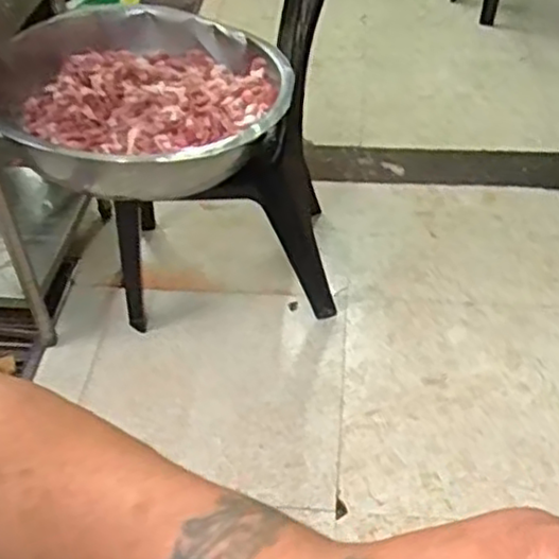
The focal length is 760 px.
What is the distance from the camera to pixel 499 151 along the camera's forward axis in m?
2.305

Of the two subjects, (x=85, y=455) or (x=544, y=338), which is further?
(x=544, y=338)

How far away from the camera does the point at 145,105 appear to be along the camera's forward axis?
1547mm

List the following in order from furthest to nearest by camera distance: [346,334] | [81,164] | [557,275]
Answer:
[557,275]
[346,334]
[81,164]

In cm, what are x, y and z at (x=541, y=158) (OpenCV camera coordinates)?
(78.4, -36.2, 227.3)

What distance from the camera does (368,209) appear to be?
2170 mm

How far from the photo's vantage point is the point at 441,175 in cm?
226.3

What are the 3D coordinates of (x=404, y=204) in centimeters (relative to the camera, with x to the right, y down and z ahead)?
(36.0, -21.7, 218.1)

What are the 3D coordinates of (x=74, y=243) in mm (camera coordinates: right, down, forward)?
(-551, -97, 2036)

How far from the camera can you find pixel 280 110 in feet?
5.003

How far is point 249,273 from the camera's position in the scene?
6.688 ft

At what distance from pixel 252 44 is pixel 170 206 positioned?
0.590 meters

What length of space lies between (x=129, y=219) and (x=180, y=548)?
4.805ft

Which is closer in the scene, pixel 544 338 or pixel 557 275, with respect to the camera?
pixel 544 338

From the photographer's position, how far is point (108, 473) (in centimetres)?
30.3

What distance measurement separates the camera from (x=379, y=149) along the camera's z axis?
2.253 metres

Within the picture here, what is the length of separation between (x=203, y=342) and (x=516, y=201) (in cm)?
102.0

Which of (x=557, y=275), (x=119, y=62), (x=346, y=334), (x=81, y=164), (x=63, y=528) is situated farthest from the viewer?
(x=557, y=275)

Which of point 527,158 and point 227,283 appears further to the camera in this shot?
point 527,158

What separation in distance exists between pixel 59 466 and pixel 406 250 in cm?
173.6

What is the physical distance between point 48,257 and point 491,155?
1.328 m

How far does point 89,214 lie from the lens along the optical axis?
6.641 ft

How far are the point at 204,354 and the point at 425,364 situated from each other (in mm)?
515
